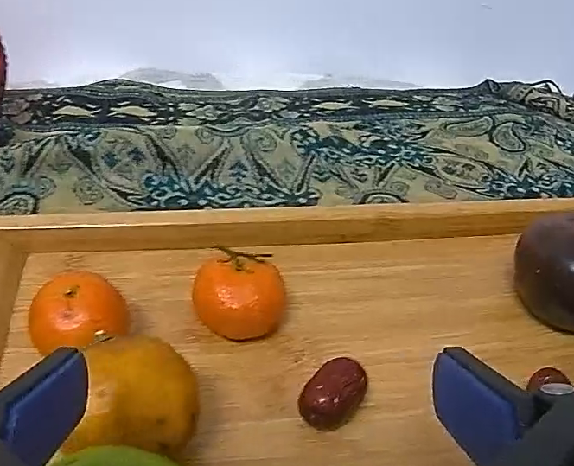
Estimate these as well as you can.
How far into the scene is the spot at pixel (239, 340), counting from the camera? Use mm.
281 mm from the camera.
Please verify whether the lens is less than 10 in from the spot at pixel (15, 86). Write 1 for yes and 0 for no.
0
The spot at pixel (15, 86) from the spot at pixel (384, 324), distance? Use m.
0.485 m
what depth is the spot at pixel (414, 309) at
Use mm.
About 304 mm from the camera.
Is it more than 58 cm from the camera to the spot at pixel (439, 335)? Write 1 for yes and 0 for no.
0
